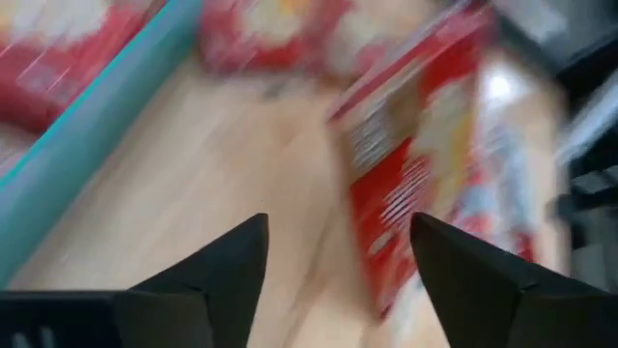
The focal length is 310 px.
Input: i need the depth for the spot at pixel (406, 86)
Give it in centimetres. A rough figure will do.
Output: Roughly 13 cm.
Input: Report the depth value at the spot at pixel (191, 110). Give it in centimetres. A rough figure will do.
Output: Roughly 19 cm.
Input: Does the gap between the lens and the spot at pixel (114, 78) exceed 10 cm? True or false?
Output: True.
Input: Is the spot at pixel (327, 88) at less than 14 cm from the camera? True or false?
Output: False.
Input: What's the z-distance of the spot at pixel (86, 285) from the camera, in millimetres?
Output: Roughly 142 mm.
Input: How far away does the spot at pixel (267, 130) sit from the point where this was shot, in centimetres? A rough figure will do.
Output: Roughly 21 cm.
